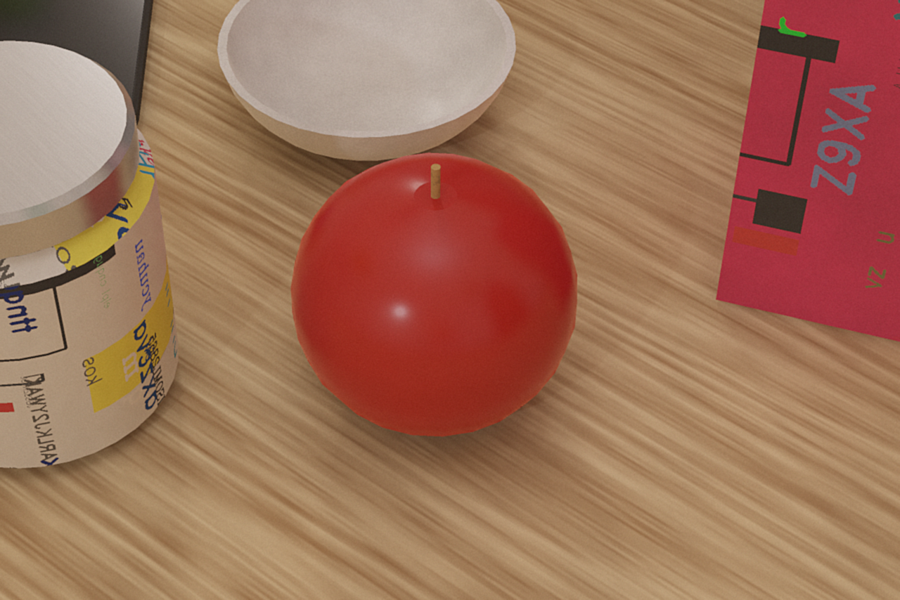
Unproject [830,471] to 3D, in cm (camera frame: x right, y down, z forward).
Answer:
(10.8, 4.9, 52.0)

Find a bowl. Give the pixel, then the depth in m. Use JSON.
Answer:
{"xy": [366, 70], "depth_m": 0.641}

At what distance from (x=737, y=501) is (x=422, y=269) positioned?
0.374 ft

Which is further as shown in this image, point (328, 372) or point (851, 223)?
point (851, 223)

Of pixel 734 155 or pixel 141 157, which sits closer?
pixel 141 157

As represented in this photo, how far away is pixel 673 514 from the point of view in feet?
1.669

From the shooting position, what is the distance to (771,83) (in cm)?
50.5

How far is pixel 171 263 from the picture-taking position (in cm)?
57.7

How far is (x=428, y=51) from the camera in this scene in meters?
0.644

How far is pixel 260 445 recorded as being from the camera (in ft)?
1.720

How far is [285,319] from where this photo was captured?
560 millimetres

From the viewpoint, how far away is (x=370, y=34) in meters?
0.649

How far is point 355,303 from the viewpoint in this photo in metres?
0.482

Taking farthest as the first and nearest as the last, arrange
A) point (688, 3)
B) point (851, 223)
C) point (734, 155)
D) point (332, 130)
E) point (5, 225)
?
1. point (688, 3)
2. point (734, 155)
3. point (332, 130)
4. point (851, 223)
5. point (5, 225)

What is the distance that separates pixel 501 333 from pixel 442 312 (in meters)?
0.017

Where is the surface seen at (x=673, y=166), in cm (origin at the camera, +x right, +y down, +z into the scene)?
(7.5, -4.5, 61.3)

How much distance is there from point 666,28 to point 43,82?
0.862 feet

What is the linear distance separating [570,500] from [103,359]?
0.134 metres
